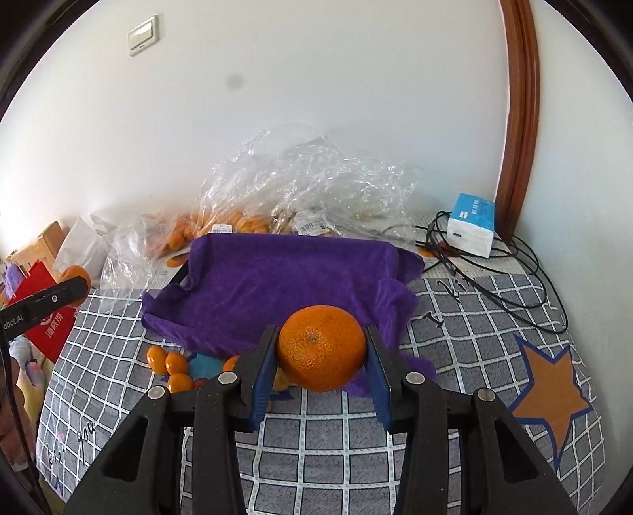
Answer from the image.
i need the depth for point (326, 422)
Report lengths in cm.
Point (326, 422) is at a depth of 21.0 cm.
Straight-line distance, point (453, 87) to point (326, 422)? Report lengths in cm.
From point (453, 87) to point (326, 422) it is 59.0 cm.
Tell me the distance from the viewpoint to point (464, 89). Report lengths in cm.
The scene depth at point (464, 89) is 32.7 cm.
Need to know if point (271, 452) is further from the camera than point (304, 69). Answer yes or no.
no
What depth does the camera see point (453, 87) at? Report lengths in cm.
Measured from the camera, point (453, 87) is 33.0 cm away.
